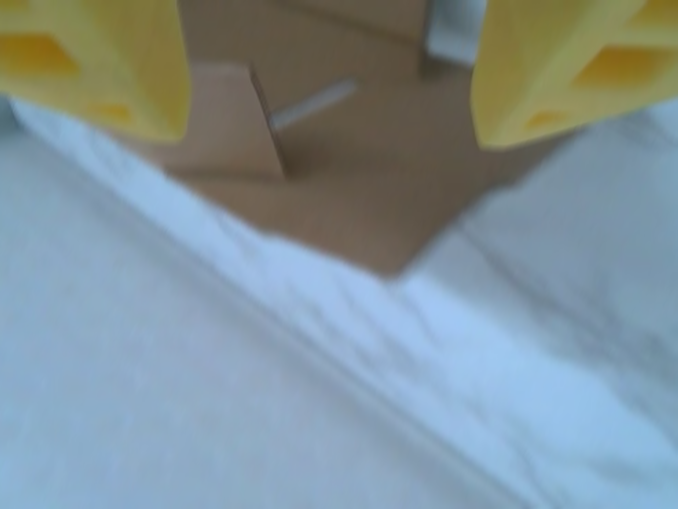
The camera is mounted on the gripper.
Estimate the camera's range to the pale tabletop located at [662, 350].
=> Approximately 29.7 cm.
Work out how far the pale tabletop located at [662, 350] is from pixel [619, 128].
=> Just about 12.9 cm.
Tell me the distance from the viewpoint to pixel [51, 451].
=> Pixel [51, 451] sits about 48.8 cm away.
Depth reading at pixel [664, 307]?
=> 28.4 cm from the camera.
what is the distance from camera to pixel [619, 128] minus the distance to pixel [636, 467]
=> Around -9.6 cm, I think.
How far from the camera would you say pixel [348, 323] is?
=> 49.9 cm or so.
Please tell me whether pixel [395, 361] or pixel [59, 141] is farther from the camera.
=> Pixel [59, 141] is further.
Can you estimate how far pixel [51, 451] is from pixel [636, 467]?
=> roughly 49.0 cm
